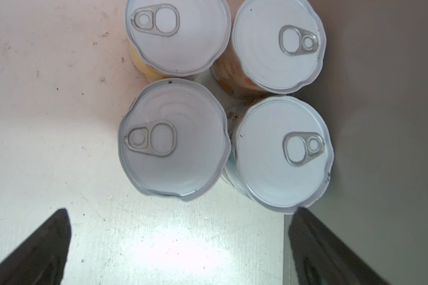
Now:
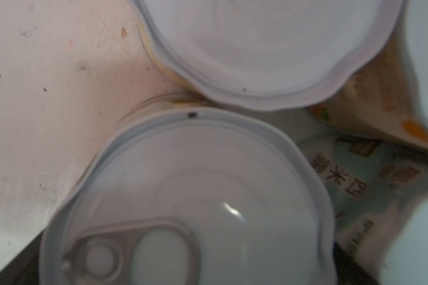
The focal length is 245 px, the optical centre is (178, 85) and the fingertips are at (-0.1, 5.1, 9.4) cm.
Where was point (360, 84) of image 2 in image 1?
[232, 68]
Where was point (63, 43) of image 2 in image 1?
[91, 68]
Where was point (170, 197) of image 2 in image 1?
[163, 112]
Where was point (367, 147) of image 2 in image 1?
[248, 101]
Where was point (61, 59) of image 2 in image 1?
[90, 77]
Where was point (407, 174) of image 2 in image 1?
[252, 103]
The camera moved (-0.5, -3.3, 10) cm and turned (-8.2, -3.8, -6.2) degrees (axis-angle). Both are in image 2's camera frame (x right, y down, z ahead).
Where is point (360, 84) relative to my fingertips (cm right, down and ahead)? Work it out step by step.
Match in image 1: (232, 68)
Lens distortion: small
With the camera's turn undone = (232, 68) rotated by (8.2, 3.8, 6.2) degrees = (254, 39)
Parallax in x = 254 - 360 = -106 px
Pixels from centre = 254 - 178 = 76 px
Depth = (focal length * move right - pixels from centre * move ahead) / parallax = (245 * (-0.5) - 76 * 10) / (-106) = (-122.5 - 760) / (-106) = -882.5 / (-106) = 8.3 cm
Right of the camera = (x - centre x) * depth / focal length = (360 - 178) * 8.3 / 245 = 6.2 cm
Down from the camera = (y - centre y) * depth / focal length = (84 - 85) * 8.3 / 245 = 0.0 cm
From the fingertips = (right, down, depth) - fingertips = (6.2, 0.0, 8.3) - (-0.1, 5.1, 9.4) = (6.3, -5.1, -1.1) cm
Between the fingers? no
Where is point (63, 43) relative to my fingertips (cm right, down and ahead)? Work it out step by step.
Match in image 1: (91, 68)
Lens distortion: small
With the camera's turn undone = (91, 68) rotated by (8.2, 3.8, 6.2) degrees = (111, 24)
Parallax in x = 111 - 63 = 48 px
Pixels from centre = 111 - 178 = -67 px
Depth = (focal length * move right - pixels from centre * move ahead) / parallax = (245 * (-0.5) - (-67) * 10) / 48 = (-122.5 - (-670)) / 48 = 547.5 / 48 = 11.4 cm
Right of the camera ~ -5.4 cm
Down from the camera ~ -1.8 cm
From the fingertips = (right, down, depth) - fingertips = (-5.4, -1.8, 11.4) - (-0.1, 5.1, 9.4) = (-5.3, -6.9, 2.0) cm
Between the fingers? no
